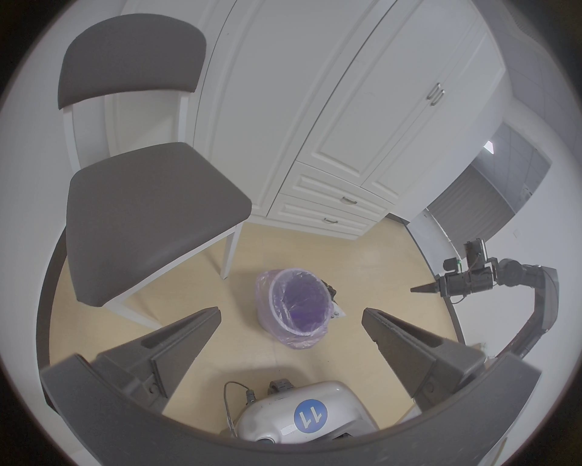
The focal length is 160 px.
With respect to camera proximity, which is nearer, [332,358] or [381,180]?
[332,358]

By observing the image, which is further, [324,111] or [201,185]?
[324,111]

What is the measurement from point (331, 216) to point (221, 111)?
784mm

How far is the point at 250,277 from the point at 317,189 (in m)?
0.534

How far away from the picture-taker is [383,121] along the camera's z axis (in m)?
0.502

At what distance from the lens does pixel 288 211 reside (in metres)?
0.861

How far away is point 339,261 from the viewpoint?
3.396ft

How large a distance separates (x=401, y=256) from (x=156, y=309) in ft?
6.751

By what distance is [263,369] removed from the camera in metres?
0.478

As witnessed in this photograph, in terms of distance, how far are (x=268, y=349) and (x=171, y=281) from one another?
479mm

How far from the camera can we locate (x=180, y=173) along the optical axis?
31.6 cm

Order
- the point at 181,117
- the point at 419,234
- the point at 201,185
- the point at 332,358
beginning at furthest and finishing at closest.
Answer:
the point at 419,234
the point at 332,358
the point at 181,117
the point at 201,185

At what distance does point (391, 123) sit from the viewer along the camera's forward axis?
0.511m

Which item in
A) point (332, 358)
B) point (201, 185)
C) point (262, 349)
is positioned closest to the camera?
point (201, 185)

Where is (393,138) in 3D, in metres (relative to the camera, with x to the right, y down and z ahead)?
(0.469, -0.431, 0.568)

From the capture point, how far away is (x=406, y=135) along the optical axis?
55.4 centimetres

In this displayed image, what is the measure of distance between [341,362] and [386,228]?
65.71 inches

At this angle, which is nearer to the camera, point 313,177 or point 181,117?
point 181,117

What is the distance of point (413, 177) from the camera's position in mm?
768

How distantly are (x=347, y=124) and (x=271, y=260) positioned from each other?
0.712m

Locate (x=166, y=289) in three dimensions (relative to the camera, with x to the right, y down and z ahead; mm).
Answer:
(-488, 223, 500)

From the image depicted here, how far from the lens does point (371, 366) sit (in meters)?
0.632

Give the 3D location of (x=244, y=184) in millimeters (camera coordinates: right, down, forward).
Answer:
(-205, -217, 676)
